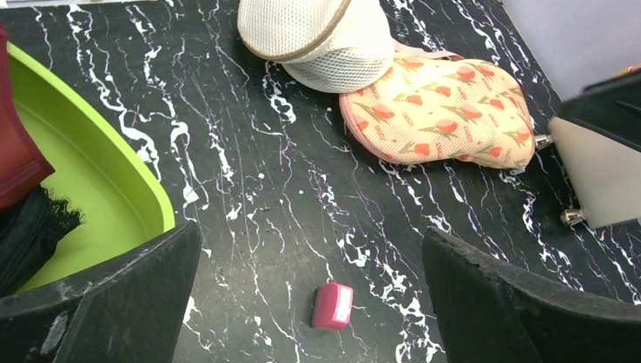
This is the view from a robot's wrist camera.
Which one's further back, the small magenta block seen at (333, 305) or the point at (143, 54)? point at (143, 54)
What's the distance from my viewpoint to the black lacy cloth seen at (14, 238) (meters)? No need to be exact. 0.25
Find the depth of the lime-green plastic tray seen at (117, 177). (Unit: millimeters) 329
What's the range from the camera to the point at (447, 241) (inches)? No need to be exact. 5
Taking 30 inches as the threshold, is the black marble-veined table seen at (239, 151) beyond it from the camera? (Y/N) N
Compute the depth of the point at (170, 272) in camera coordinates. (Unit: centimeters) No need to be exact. 12
